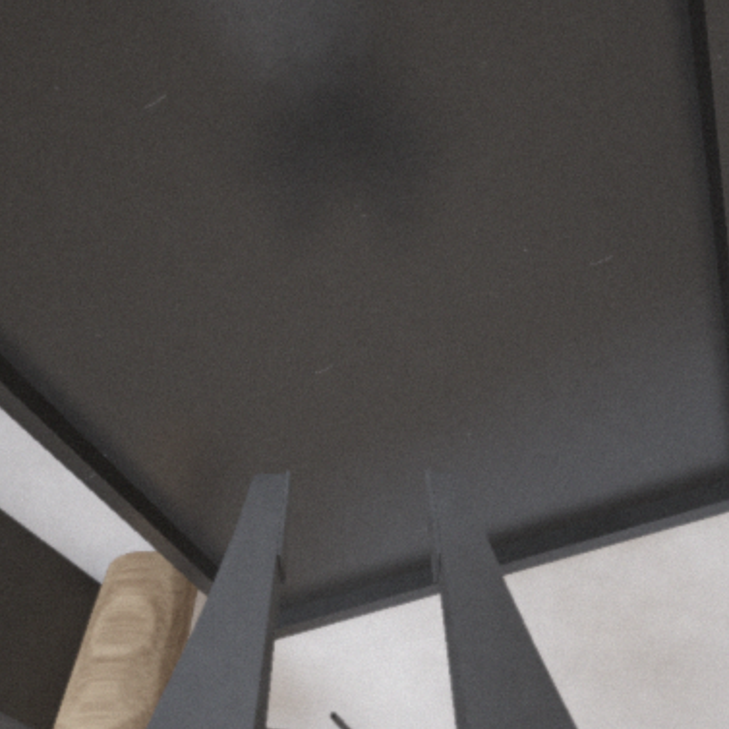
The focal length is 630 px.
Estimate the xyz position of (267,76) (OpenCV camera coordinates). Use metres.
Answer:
(-0.022, -0.064, 0.144)

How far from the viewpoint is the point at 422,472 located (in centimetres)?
22.1

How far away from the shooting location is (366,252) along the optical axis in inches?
6.69

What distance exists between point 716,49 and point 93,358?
0.572ft

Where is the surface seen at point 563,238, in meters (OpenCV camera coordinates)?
(0.053, -0.033, 0.170)

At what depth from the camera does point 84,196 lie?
0.158 metres

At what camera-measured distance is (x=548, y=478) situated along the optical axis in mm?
224

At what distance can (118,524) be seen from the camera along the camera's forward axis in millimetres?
236

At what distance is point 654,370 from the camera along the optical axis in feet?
0.646

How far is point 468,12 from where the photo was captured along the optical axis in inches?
5.43

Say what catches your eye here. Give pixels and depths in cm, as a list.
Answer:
- tray (316, 184): 15.9 cm
- cylinder (113, 689): 20.2 cm

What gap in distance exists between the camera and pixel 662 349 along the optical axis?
0.630 ft
